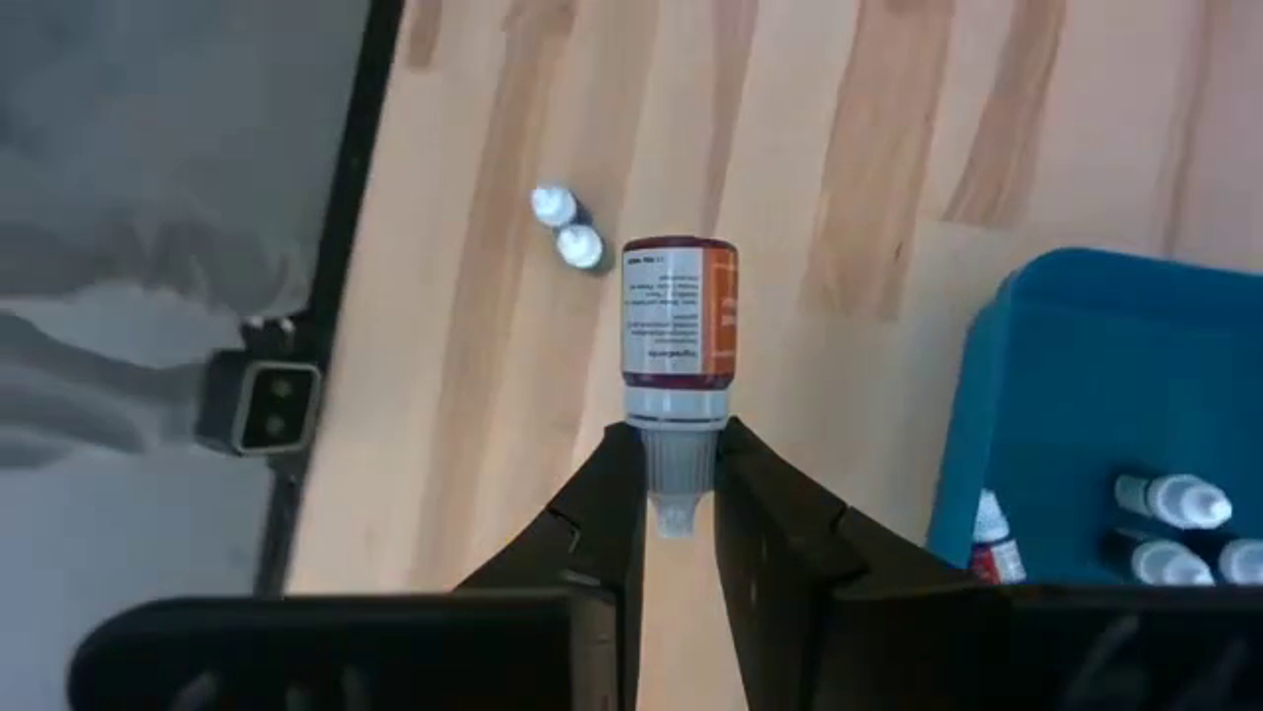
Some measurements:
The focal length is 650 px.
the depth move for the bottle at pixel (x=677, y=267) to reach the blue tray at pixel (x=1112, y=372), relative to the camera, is farther
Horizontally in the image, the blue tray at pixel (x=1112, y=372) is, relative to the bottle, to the right.
